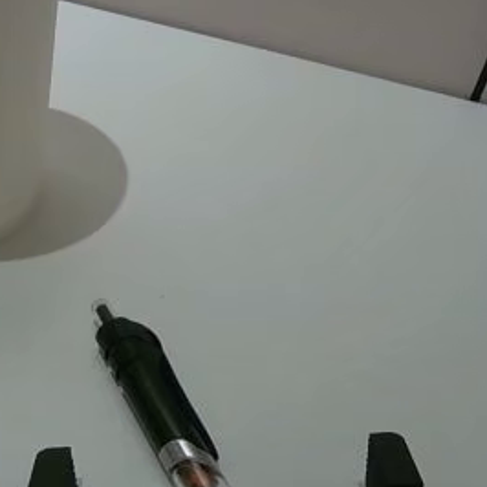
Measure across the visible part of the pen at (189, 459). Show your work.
Physical span ~ 1.3 cm
Opposite edges: (168, 471), (213, 447)
Apparent span = sqrt((213 - 168)**2 + (471 - 447)**2) = 51 px
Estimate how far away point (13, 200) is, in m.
0.24
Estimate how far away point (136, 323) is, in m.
0.22
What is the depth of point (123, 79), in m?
0.33
